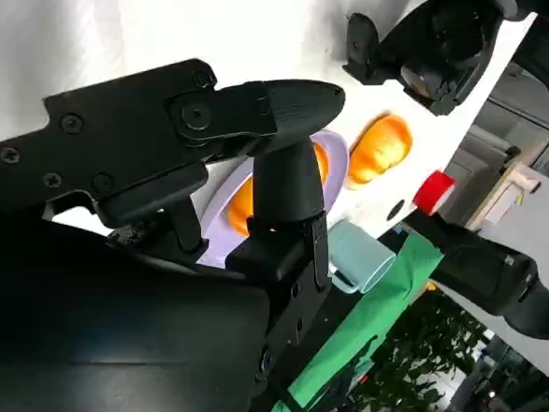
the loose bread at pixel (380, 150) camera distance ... 16.9 inches.
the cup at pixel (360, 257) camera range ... 21.6 inches.
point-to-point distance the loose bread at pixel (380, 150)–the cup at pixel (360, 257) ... 7.3 inches.
